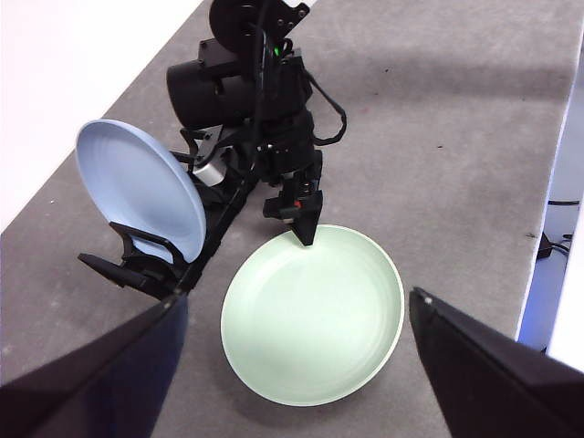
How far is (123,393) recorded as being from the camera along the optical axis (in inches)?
3.62

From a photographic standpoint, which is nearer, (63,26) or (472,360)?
(472,360)

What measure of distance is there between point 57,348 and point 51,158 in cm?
38.4

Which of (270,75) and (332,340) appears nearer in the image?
(270,75)

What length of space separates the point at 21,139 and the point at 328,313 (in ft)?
2.012

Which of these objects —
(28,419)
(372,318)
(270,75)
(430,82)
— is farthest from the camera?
(430,82)

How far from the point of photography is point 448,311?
11.1 centimetres

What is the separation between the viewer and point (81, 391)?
0.254 ft

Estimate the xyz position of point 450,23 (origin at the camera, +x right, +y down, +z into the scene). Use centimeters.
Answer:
(24.1, -31.4, 66.4)

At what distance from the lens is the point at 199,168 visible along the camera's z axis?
467 millimetres

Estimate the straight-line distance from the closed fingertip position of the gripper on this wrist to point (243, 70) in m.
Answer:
0.274

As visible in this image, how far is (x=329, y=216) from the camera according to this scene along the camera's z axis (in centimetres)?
52.6

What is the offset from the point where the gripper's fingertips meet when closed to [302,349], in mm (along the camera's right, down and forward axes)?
(3, 111, 305)

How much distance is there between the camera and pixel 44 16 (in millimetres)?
688

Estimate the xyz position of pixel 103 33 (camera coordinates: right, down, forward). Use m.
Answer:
(-0.371, -0.354, 0.790)

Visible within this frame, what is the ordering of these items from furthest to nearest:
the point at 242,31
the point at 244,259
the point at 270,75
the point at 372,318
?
the point at 244,259
the point at 372,318
the point at 270,75
the point at 242,31

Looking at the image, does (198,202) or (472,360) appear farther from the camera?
(198,202)

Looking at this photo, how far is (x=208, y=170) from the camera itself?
46.3cm

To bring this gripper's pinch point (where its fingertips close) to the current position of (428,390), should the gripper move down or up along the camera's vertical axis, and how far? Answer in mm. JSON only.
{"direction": "down", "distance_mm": 130}

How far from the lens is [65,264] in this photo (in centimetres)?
62.3

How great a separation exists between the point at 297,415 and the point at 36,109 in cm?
66.8

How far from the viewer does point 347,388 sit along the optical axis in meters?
0.387

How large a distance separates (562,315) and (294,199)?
28.1 cm

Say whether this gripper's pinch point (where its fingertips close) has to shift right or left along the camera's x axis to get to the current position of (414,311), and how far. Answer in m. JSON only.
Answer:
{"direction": "right", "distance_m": 0.035}

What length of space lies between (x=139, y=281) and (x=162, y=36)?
2.179 ft

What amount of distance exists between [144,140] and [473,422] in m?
0.409

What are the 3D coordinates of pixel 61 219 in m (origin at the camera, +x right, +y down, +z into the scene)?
(-0.390, 0.000, 0.683)
